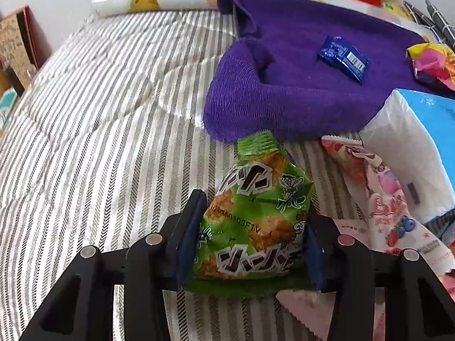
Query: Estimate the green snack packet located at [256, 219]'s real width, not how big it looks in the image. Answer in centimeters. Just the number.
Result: 4
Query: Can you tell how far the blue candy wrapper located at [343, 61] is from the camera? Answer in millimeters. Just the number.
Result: 205
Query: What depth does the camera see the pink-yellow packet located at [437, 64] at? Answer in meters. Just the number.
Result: 0.20
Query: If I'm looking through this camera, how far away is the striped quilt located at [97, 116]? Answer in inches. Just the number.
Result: 6
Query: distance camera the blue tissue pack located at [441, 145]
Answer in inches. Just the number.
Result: 4
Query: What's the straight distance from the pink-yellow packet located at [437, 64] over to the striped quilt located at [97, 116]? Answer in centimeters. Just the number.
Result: 37
